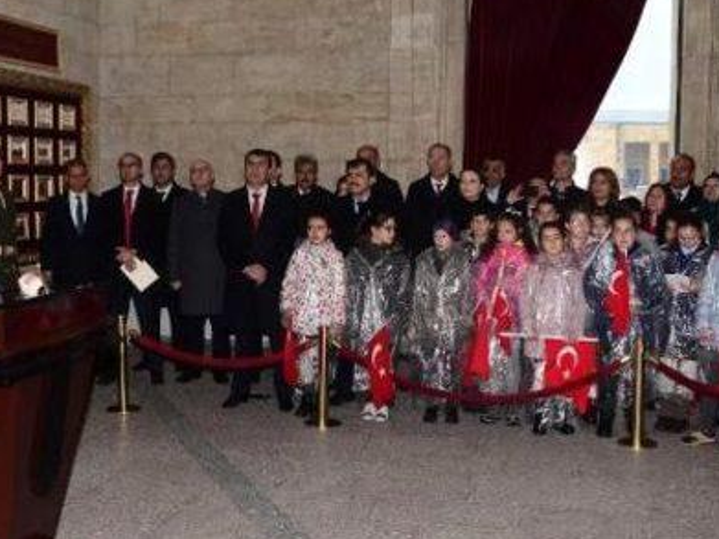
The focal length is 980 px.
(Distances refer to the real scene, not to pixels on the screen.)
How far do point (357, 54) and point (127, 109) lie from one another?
99.2 inches

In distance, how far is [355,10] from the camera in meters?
9.72

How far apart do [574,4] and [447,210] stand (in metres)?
3.09

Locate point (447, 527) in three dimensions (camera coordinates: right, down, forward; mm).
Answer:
(419, 1225, 4688)

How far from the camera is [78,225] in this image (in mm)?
7954

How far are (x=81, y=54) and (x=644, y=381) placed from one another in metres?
6.53

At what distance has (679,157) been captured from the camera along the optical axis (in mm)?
8007

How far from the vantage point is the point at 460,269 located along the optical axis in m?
6.61

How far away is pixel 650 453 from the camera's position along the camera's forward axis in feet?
19.7

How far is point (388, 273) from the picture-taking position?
679cm

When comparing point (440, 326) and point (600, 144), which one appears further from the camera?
point (600, 144)

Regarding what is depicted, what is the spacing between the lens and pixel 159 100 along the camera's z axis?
33.4 feet

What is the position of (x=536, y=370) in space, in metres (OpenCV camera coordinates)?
(1.17, 0.67, 6.55)

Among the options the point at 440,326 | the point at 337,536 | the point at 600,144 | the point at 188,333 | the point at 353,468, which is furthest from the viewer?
the point at 600,144

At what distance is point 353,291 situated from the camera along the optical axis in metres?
6.86

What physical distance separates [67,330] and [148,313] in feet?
15.5

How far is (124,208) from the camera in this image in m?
7.99

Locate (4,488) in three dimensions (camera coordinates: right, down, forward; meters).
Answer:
(-1.21, 0.75, 3.31)

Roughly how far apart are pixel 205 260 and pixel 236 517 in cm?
357

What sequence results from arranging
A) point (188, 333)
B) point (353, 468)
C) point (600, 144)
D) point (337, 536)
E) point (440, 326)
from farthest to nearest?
point (600, 144) → point (188, 333) → point (440, 326) → point (353, 468) → point (337, 536)

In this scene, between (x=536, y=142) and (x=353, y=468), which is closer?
(x=353, y=468)

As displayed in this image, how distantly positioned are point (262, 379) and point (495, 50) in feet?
13.1

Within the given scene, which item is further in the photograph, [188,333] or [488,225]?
[188,333]
